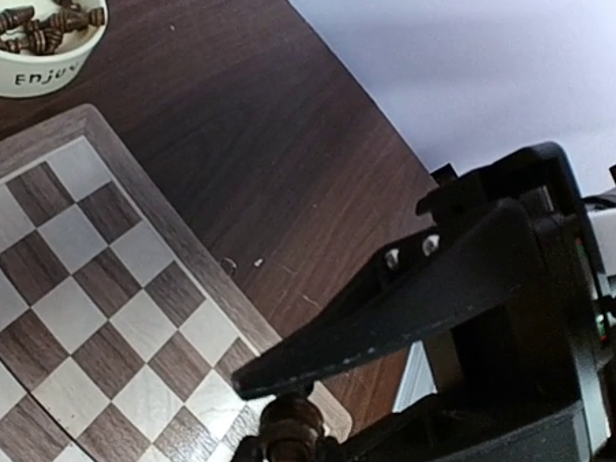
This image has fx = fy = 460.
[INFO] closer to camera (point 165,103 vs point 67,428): Point 67,428.
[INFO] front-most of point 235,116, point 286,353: Point 286,353.
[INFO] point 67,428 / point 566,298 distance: 20.8 cm.
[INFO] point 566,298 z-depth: 10.4 cm.
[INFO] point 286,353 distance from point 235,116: 32.8 cm.
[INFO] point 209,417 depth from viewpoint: 24.0 cm.
